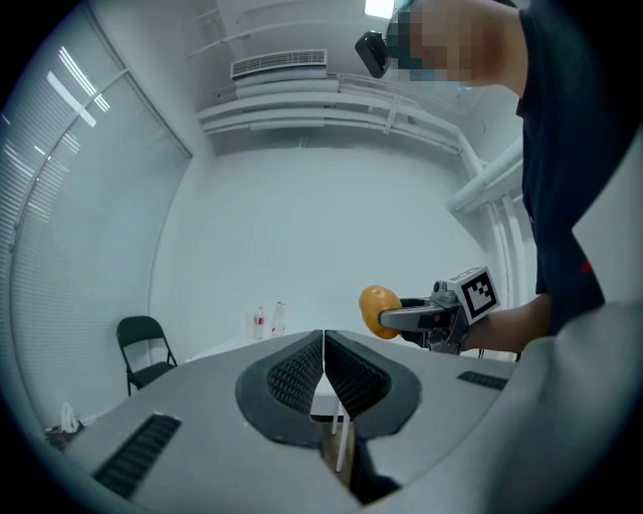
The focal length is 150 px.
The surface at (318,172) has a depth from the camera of 141.8 centimeters.
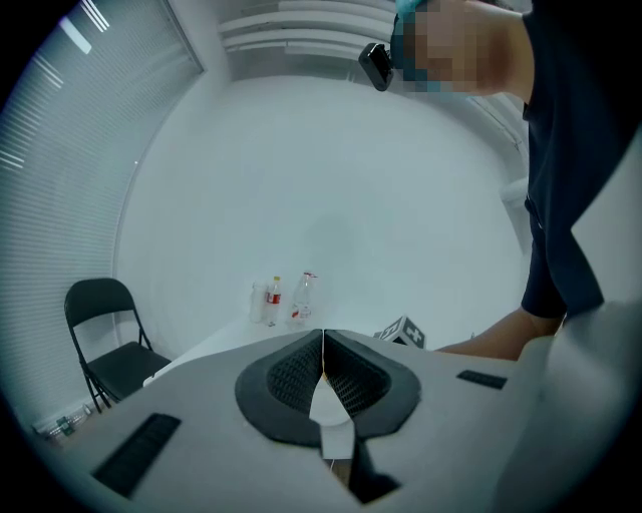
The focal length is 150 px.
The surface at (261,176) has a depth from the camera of 77.7 centimeters.
